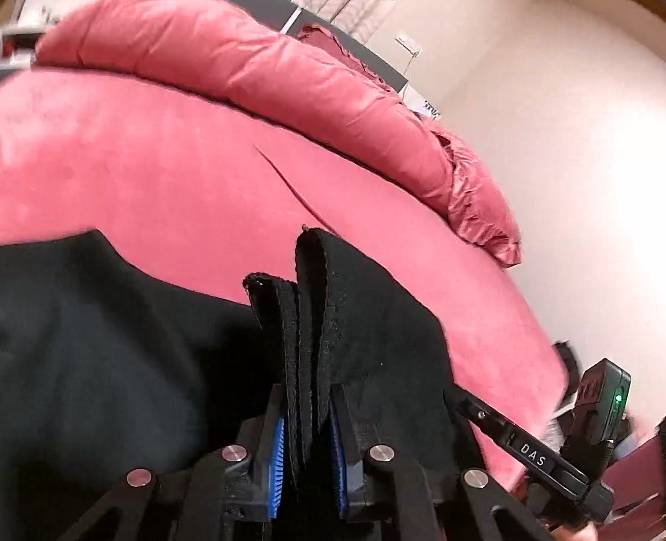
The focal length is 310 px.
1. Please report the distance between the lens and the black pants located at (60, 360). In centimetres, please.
around 10.5 centimetres
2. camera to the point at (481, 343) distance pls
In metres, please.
around 0.506 metres
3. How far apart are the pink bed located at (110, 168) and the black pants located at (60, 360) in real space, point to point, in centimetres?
around 21.4 centimetres
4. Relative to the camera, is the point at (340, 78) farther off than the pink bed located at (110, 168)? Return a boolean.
true
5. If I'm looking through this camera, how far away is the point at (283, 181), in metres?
around 0.426 metres
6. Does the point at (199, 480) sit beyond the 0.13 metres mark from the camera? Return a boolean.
false
